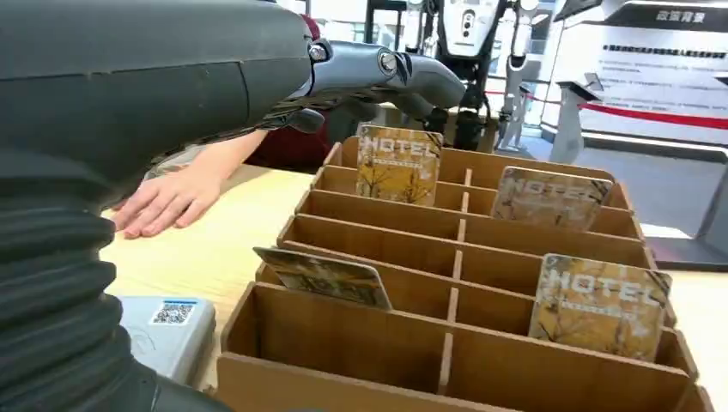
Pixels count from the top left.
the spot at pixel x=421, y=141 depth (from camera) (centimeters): 24
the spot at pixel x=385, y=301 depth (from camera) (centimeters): 17
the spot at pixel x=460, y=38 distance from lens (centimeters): 173
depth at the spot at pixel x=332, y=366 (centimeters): 19
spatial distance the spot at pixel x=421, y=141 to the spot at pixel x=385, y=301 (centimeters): 11
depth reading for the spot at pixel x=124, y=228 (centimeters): 41
